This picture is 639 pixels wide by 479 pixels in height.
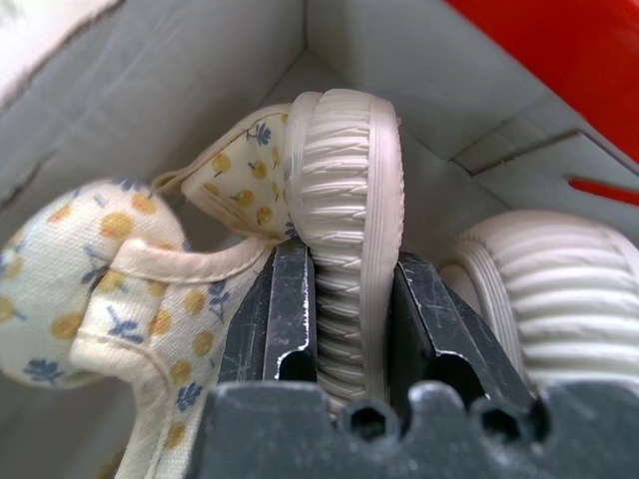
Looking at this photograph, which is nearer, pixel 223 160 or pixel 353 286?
pixel 353 286

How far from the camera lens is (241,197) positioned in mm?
112

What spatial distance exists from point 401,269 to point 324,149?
28 mm

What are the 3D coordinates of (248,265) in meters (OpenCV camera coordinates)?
(-0.017, 0.007, 0.098)

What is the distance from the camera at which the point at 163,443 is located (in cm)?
8.9

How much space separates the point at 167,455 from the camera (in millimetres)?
89

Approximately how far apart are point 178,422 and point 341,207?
0.06m

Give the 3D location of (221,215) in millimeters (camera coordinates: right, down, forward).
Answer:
(-29, -7, 120)

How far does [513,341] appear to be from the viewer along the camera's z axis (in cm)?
7.7

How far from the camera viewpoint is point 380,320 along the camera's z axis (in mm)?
79

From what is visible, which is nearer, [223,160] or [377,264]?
[377,264]

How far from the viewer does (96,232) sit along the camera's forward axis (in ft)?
0.27

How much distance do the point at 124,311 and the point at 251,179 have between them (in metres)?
0.05

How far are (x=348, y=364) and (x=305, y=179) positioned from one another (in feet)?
0.13

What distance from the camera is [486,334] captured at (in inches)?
2.56

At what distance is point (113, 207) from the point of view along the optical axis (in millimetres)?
88

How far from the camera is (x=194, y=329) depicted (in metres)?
0.09

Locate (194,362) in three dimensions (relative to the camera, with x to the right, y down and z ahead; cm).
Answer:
(-2.7, 2.8, 8.9)

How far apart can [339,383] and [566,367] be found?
4.2 centimetres

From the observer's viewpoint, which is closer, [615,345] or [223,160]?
[615,345]

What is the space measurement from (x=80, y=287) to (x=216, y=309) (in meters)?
0.03
